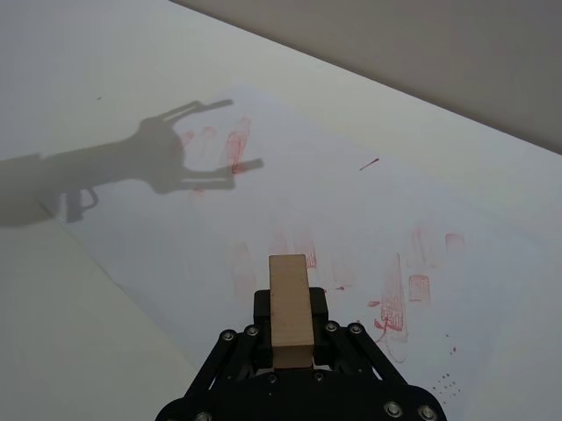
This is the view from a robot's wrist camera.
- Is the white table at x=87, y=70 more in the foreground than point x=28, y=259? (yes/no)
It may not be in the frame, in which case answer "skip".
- no
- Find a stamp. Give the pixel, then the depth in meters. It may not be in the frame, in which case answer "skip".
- x=290, y=295, 0.153 m
